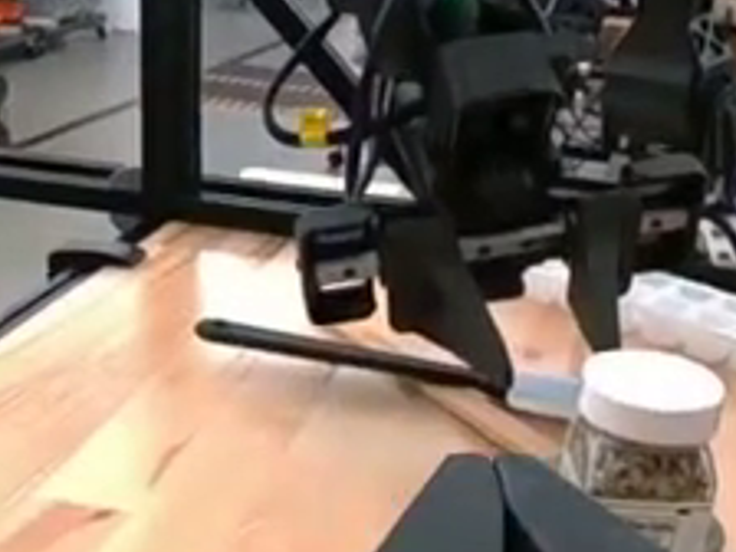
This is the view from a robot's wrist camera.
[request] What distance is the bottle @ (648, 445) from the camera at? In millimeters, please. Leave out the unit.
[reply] 312
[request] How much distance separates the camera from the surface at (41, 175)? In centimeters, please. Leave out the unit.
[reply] 83.8
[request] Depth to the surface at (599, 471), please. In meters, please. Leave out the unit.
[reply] 0.319
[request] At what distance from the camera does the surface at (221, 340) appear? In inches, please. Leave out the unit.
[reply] 23.3
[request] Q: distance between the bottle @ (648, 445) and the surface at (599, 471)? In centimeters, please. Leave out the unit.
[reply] 1.7
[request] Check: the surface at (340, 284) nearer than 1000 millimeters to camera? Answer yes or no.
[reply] Yes.
